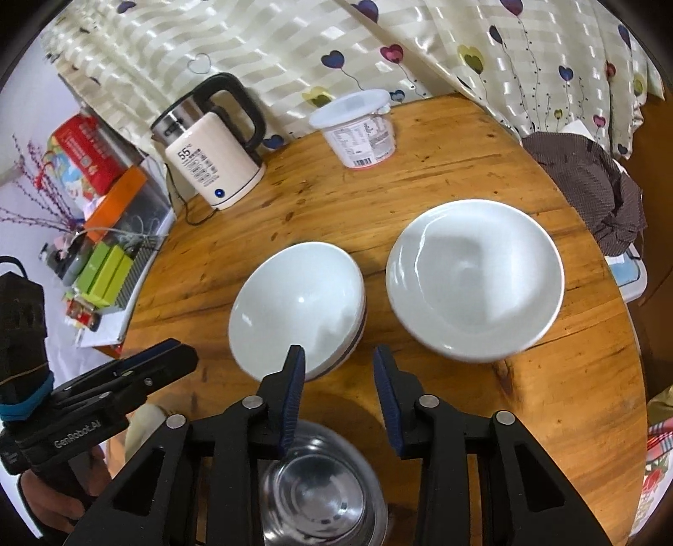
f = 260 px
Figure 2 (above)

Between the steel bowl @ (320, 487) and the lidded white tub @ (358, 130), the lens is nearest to the steel bowl.
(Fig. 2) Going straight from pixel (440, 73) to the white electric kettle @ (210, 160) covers 0.449 m.
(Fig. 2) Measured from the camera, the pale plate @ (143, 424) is 0.222 m away.
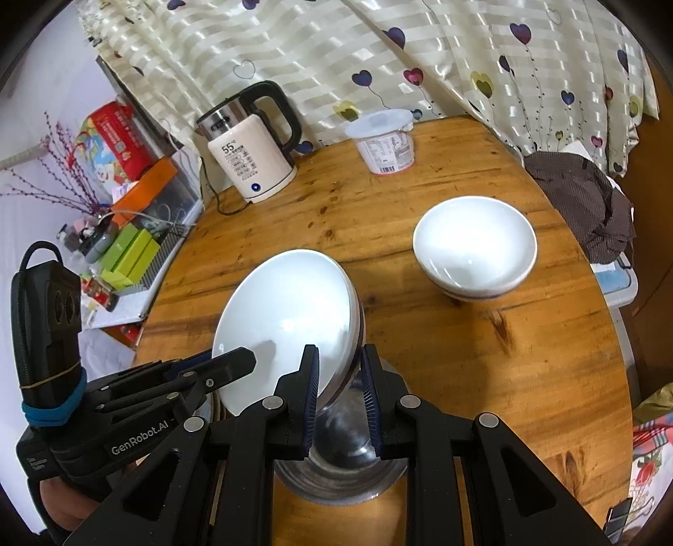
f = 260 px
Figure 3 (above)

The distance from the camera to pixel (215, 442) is 0.062 m.
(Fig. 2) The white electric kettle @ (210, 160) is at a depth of 0.384 m.
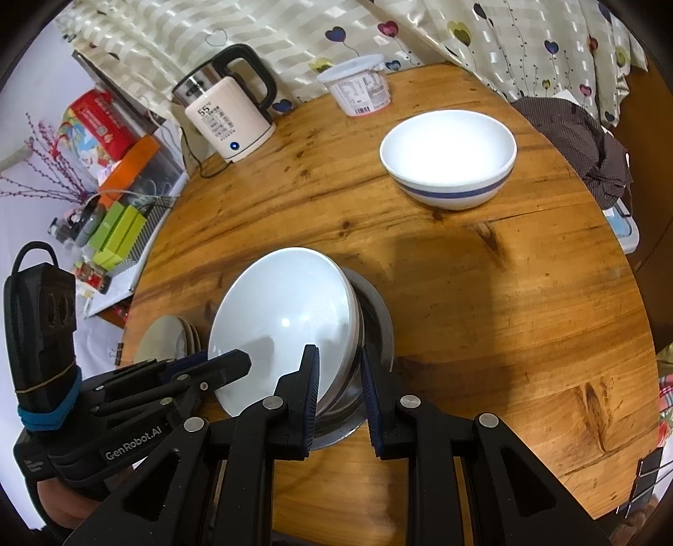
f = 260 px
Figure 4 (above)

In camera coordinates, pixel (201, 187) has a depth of 0.526 m.
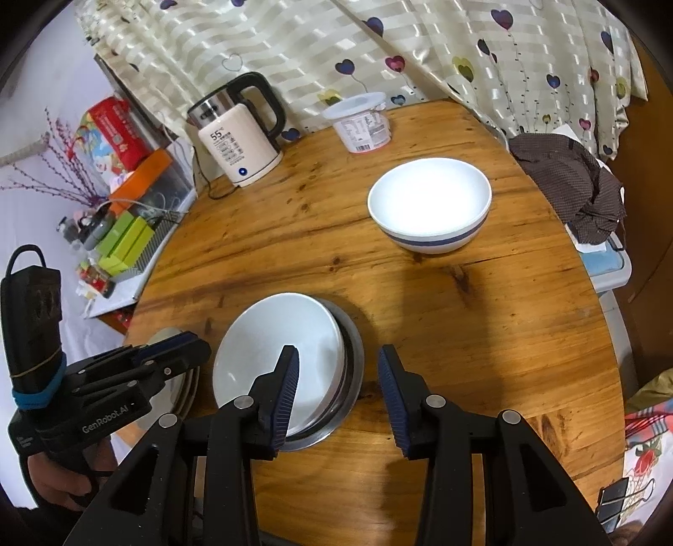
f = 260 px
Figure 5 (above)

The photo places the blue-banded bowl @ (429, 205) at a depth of 0.241 m.
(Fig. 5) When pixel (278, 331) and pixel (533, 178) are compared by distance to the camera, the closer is pixel (278, 331).
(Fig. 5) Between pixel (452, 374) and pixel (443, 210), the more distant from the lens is pixel (443, 210).
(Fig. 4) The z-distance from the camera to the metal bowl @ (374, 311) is 0.151 m.
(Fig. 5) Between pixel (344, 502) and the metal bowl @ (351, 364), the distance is 0.113 m.
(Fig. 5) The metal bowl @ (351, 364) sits 0.163 m from the camera.
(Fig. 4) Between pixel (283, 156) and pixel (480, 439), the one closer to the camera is pixel (480, 439).
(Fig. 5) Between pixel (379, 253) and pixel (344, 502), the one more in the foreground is pixel (344, 502).
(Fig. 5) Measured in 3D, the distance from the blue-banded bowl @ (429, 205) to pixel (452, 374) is 0.162 m.
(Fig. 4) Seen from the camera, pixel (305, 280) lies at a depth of 0.166 m.
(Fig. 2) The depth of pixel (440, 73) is 0.324 m.
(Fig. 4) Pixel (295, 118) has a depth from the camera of 0.486 m.
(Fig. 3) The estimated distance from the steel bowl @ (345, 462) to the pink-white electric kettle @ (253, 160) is 0.524 m.
